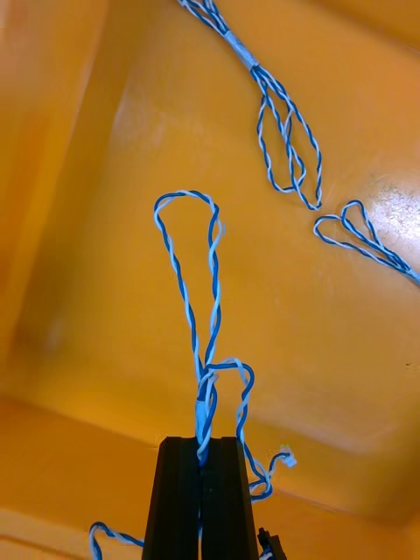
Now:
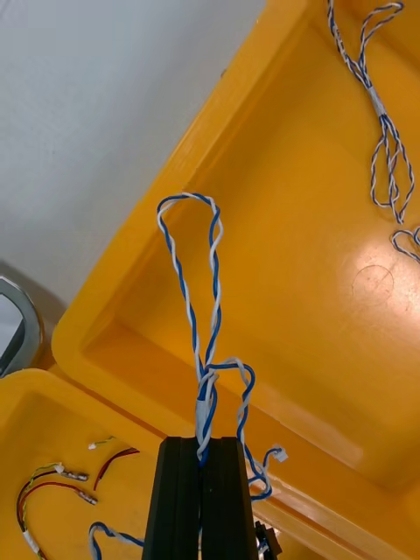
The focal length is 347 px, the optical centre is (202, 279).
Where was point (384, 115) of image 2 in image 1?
[256, 67]
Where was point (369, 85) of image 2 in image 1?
[224, 30]
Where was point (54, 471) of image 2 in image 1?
out of view
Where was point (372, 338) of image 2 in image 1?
[318, 357]
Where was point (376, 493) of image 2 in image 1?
[369, 531]
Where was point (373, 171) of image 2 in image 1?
[262, 146]
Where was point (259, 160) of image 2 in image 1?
[109, 169]
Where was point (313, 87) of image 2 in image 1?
[151, 53]
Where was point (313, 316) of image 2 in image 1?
[236, 346]
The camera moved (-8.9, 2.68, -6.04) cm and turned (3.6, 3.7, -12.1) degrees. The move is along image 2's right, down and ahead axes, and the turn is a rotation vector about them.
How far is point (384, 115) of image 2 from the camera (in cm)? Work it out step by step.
In image 1: (256, 67)
Lens distortion: small
With the camera's turn undone = (256, 67) rotated by (-3.6, -3.7, 12.1) degrees = (271, 111)
Shift in x = 271 - 384 = -113 px
Pixels from centre = 271 - 202 = 69 px
Depth = (focal length * move right - pixels from centre * move ahead) / shift = (347 * (-8.9) - 69 * (-6.04)) / (-113) = (-3088.3 - (-416.76)) / (-113) = -2671.54 / (-113) = 23.6 cm
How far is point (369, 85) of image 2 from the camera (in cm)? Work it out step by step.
In image 1: (224, 30)
Lens distortion: small
With the camera's turn undone = (224, 30) rotated by (-3.6, -3.7, 12.1) degrees = (248, 70)
Shift in x = 248 - 369 = -121 px
Pixels from centre = 248 - 202 = 46 px
Depth = (focal length * move right - pixels from centre * move ahead) / shift = (347 * (-8.9) - 46 * (-6.04)) / (-121) = (-3088.3 - (-277.84)) / (-121) = -2810.46 / (-121) = 23.2 cm
